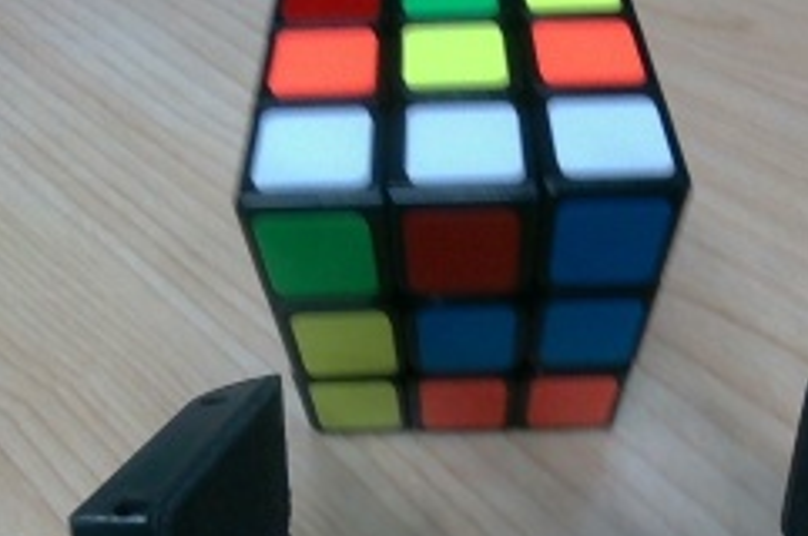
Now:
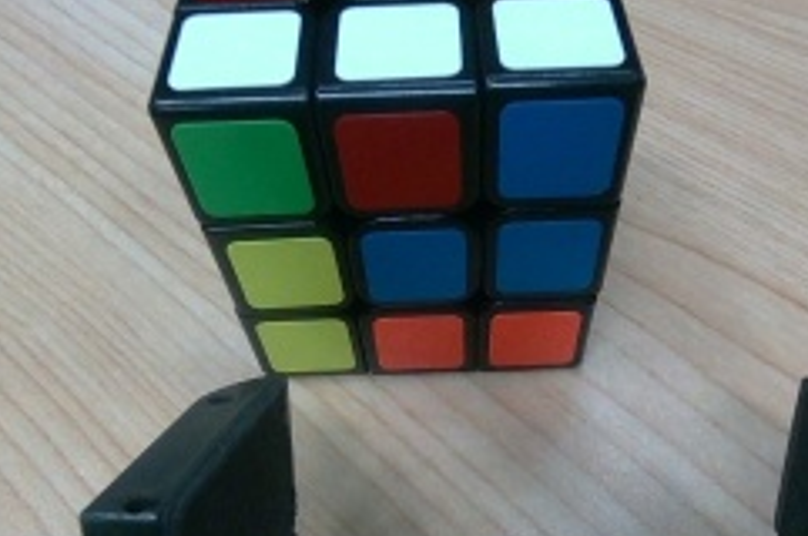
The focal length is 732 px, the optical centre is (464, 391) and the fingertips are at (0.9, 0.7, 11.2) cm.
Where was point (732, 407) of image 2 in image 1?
[756, 467]
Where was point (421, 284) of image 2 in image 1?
[470, 355]
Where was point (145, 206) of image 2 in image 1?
[194, 261]
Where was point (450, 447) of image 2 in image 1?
[488, 502]
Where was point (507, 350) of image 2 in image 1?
[545, 412]
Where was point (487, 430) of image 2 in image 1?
[524, 487]
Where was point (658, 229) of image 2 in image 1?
[685, 292]
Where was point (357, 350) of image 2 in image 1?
[403, 410]
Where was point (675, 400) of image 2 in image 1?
[702, 460]
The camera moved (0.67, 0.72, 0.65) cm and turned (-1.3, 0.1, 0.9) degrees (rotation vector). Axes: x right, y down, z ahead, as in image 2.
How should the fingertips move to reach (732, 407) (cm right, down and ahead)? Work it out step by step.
Match in image 1: (756, 467)
Lens distortion: small
Corrected for the turn = (756, 467) rotated by (1.3, -0.1, -0.9) degrees = (755, 446)
Disparity in y = 446 − 407 = 39 px
Pixels from centre = 446 − 391 = 55 px
Depth = (focal length × move down − pixels from centre × move ahead) / disparity = (732 × 0.72 − 55 × 0.65) / 39 = (527.04 − 35.75) / 39 = 491.29 / 39 = 12.6 cm
Right of the camera = (x − centre x) × depth / focal length = (732 − 464) × 12.6 / 732 = 4.6 cm
Down from the camera = (y − centre y) × depth / focal length = (407 − 391) × 12.6 / 732 = 0.3 cm
Offset = (right, down, depth) − fingertips = (4.6, 0.3, 12.6) − (0.9, 0.7, 11.2) = (3.7, -0.4, 1.4) cm
Between the fingers? maybe
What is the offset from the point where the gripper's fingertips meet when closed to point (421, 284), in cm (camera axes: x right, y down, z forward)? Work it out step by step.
Match in image 1: (470, 355)
Lens distortion: small
Corrected for the turn = (470, 355) rotated by (1.3, -0.1, -0.9) degrees = (468, 338)
Disparity in y = 338 − 284 = 54 px
Pixels from centre = 338 − 391 = -53 px
Depth = (focal length × move down − pixels from centre × move ahead) / disparity = (732 × 0.72 − (-53) × 0.65) / 54 = (527.04 − (-34.45)) / 54 = 561.49 / 54 = 10.4 cm
Right of the camera = (x − centre x) × depth / focal length = (421 − 464) × 10.4 / 732 = -0.6 cm
Down from the camera = (y − centre y) × depth / focal length = (284 − 391) × 10.4 / 732 = -1.5 cm
Offset = (right, down, depth) − fingertips = (-0.6, -1.5, 10.4) − (0.9, 0.7, 11.2) = (-1.5, -2.2, -0.8) cm
Between the fingers? no
